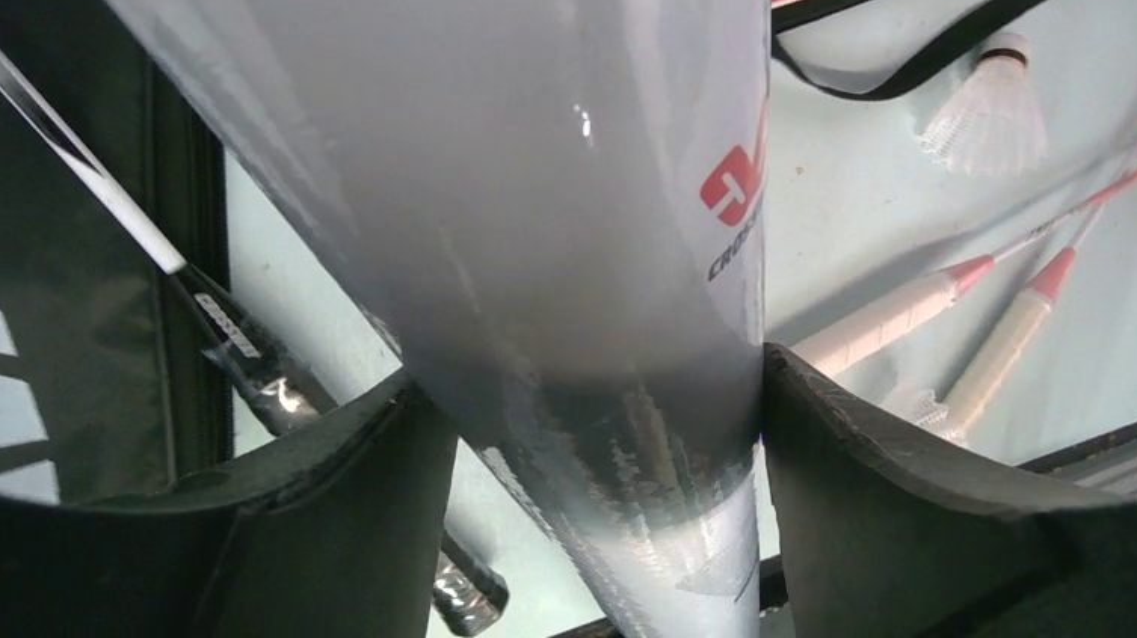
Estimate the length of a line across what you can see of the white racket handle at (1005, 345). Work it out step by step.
True size: about 11.1 cm
Endpoints: (951, 424), (1041, 295)
Apparent size = sqrt((1041 - 951)^2 + (424 - 295)^2) = 157 px
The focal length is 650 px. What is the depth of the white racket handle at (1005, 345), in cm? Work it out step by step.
Distance = focal length * true size / apparent size = 650 * 11.1 / 157 = 46.0 cm
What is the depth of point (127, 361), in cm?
22.0
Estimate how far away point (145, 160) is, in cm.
21.0
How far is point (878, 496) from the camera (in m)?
0.075
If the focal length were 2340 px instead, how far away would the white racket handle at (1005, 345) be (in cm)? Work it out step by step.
Distance = focal length * true size / apparent size = 2340 * 11.1 / 157 = 165.4 cm
